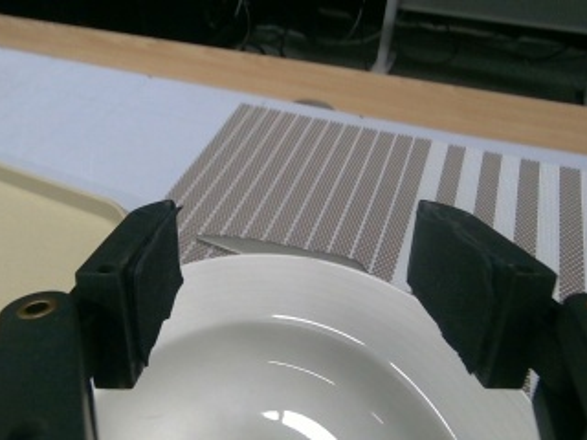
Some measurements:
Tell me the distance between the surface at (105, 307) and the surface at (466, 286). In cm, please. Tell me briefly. The direct distance between the surface at (105, 307) and the surface at (466, 286) works out to 6.8cm.
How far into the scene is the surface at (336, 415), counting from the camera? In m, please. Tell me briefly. The surface at (336, 415) appears at a camera distance of 0.164m.
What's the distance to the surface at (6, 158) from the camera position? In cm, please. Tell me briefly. The surface at (6, 158) sits 29.0cm from the camera.
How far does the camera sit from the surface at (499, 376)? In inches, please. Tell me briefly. The z-distance from the camera to the surface at (499, 376) is 3.0in.
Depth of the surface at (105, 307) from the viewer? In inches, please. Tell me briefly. From the lens, the surface at (105, 307) is about 2.6in away.
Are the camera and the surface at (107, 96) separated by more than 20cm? Yes.
